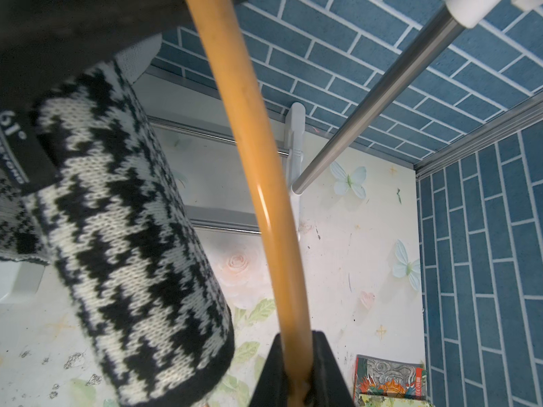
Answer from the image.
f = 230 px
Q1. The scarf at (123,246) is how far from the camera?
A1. About 9.0 centimeters

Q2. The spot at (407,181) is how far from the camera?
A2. About 59.5 centimeters

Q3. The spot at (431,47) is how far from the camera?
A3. About 15.8 centimeters

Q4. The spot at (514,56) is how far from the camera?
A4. About 33.1 centimeters

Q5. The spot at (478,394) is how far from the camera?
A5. About 39.6 centimeters

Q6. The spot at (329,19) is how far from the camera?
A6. About 34.8 centimeters

